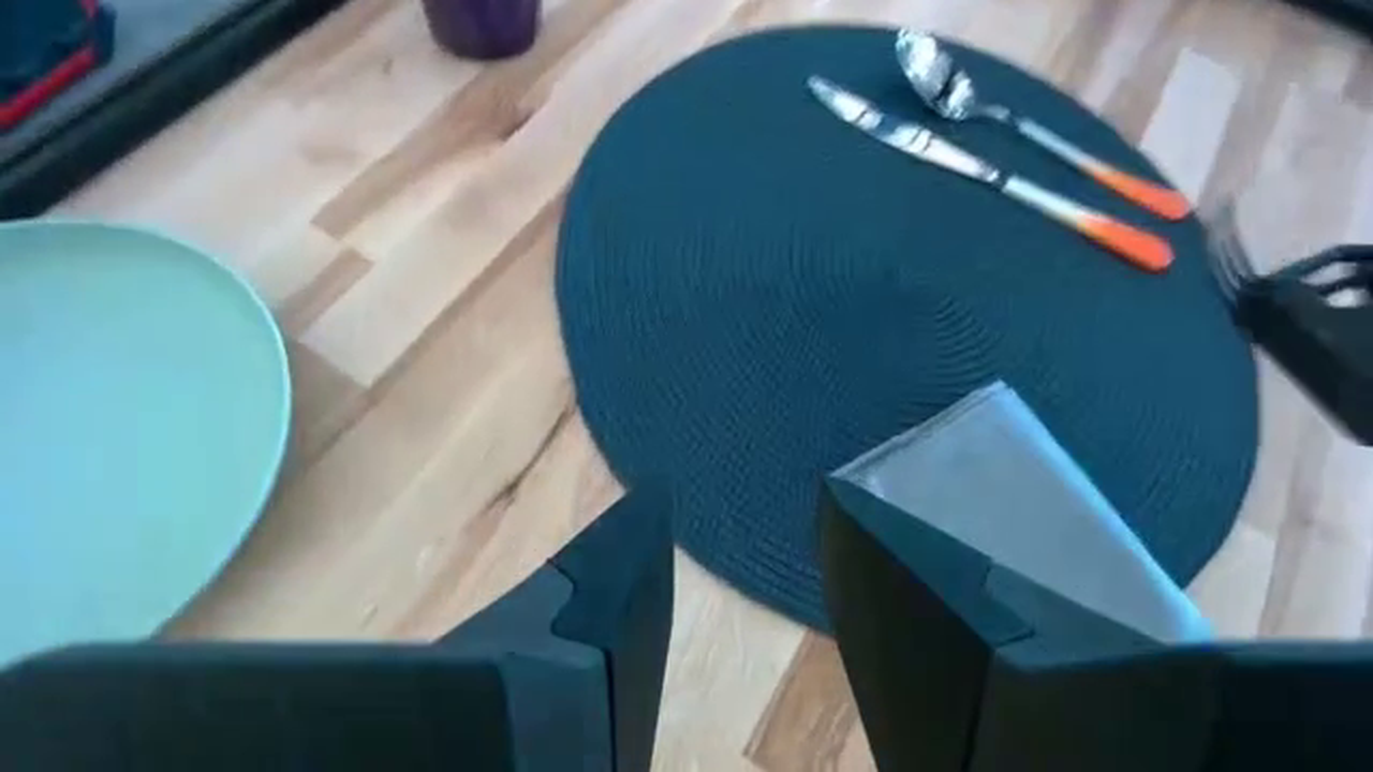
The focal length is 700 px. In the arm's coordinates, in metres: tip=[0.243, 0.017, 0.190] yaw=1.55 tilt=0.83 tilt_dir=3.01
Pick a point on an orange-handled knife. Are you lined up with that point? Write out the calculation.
Orange-handled knife: at (904, 136)
Going straight down, the gripper lands at: (661, 657)
Error right in the picture ≈ 0.143 m
Error up in the picture ≈ 0.303 m
Picture right, in the arm's axes = (cos(yaw), sin(yaw)) = (cos(1.55), sin(1.55)) = (0.021, 1.000)
Picture up, in the arm's axes = (-sin(yaw), cos(yaw)) = (-1.000, 0.021)
Move = error right × picture right + error up × picture up = 0.143 × (0.021, 1.000) + 0.303 × (-1.000, 0.021) = (-0.300, 0.149) m
Goal = tip + move = (0.243, 0.017) + (-0.300, 0.149) = (-0.057, 0.166) m
Distance to move = √((-0.300)² + 0.149²) = 0.335 m
Lined up (within 0.02 m)? 0.335 ≥ 0.02, so no
